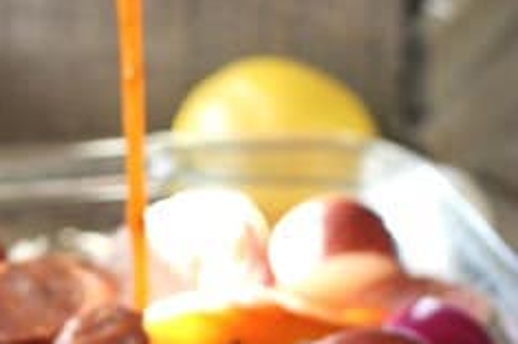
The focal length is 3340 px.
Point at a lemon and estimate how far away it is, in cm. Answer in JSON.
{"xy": [272, 102], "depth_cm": 132.9}
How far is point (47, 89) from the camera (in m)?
1.47
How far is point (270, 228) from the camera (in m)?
1.12
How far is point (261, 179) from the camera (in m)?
1.20
